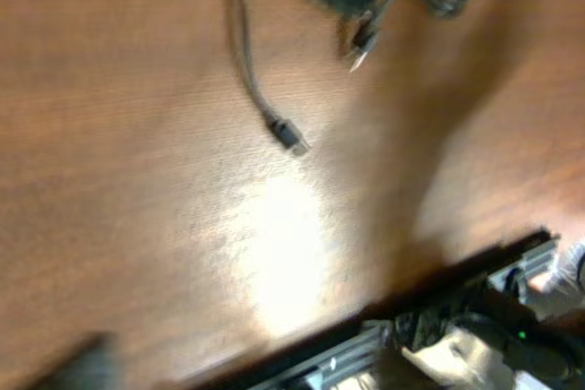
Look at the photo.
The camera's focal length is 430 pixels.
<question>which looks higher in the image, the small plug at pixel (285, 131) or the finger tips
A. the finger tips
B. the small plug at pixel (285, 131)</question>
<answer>B.</answer>
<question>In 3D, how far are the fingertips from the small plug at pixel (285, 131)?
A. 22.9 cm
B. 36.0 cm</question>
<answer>A.</answer>
